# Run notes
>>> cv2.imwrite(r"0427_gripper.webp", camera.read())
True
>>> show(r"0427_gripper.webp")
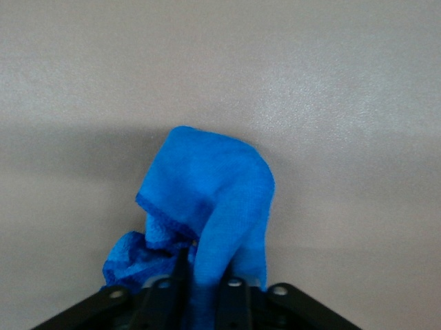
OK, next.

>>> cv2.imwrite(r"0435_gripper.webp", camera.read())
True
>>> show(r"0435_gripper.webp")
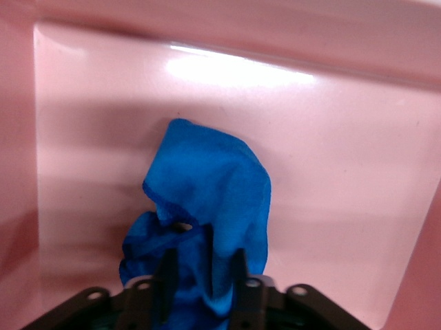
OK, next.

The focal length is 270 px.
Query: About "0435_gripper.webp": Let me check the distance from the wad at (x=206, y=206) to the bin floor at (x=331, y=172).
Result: roughly 9.8 centimetres
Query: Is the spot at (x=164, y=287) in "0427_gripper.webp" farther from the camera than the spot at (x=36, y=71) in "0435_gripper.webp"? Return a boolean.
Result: false
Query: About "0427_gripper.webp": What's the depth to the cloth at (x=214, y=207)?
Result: roughly 12.3 centimetres
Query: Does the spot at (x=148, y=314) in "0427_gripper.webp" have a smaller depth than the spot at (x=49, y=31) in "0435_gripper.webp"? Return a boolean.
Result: true
